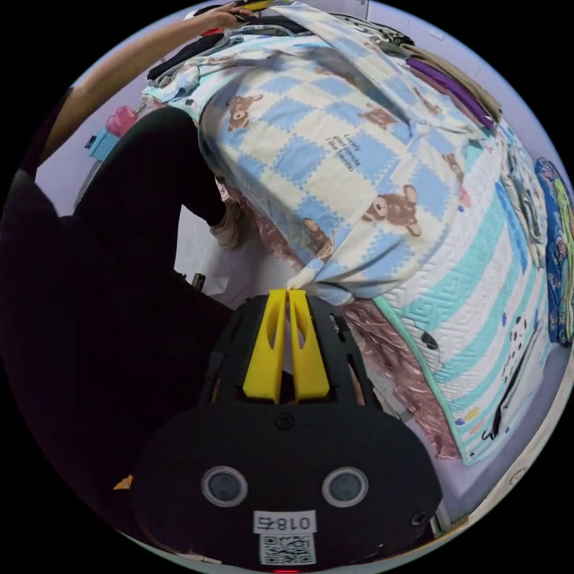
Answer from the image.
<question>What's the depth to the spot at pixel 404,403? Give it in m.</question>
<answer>0.666m</answer>
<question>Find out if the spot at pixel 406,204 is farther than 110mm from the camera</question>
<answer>yes</answer>
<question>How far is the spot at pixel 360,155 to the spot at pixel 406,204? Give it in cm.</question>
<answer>8.8cm</answer>
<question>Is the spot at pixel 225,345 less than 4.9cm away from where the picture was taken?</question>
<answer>no</answer>
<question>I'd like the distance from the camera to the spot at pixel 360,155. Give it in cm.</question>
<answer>16.7cm</answer>
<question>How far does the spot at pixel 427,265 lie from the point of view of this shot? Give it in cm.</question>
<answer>17.9cm</answer>
